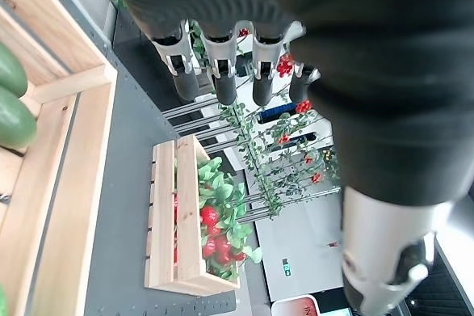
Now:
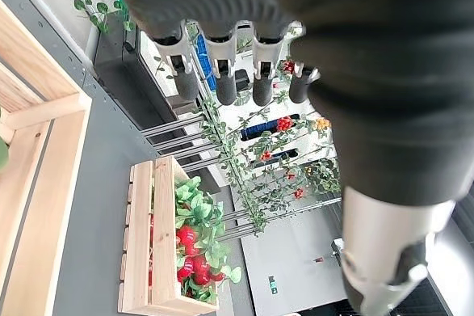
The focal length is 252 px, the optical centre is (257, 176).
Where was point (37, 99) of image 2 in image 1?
[63, 71]
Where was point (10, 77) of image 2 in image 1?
[35, 47]
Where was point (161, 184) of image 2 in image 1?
[184, 164]
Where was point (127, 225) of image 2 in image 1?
[152, 204]
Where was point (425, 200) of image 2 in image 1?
on the gripper
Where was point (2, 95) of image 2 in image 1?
[28, 67]
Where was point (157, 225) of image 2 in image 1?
[180, 203]
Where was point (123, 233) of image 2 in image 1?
[147, 212]
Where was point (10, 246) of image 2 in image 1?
[43, 219]
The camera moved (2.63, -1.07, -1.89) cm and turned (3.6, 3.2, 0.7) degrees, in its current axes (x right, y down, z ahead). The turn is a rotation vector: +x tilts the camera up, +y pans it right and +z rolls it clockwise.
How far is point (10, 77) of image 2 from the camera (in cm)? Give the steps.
In image 1: (35, 47)
Lens distortion: small
With the camera's turn undone = (35, 47) rotated by (-3.6, -3.2, -0.7) degrees = (14, 63)
Disparity in y = 63 - 77 = -14 px
Pixels from centre = 63 - 176 = -113 px
Depth = (focal length * move down - pixels from centre * move ahead) / disparity = (252 * (-1.07) - (-113) * (-1.89)) / (-14) = (-269.64 - 213.57) / (-14) = -483.21 / (-14) = 34.5 cm
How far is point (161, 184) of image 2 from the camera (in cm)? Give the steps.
In image 1: (184, 164)
Lens distortion: small
With the camera's turn undone = (184, 164) rotated by (-3.6, -3.2, -0.7) degrees = (169, 181)
Disparity in x = 169 - 161 = 8 px, too small to triangulate
Depth by eye ~ 79.1 cm
